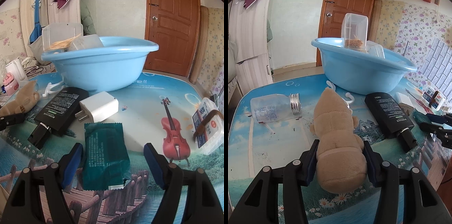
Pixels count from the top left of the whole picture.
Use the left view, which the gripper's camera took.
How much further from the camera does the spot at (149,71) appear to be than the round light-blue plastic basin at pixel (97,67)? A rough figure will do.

134 centimeters

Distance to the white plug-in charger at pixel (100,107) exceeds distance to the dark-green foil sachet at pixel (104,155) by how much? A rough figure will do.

3 centimeters

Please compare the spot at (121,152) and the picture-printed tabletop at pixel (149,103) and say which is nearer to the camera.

the spot at (121,152)

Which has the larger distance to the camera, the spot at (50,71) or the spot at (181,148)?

the spot at (50,71)

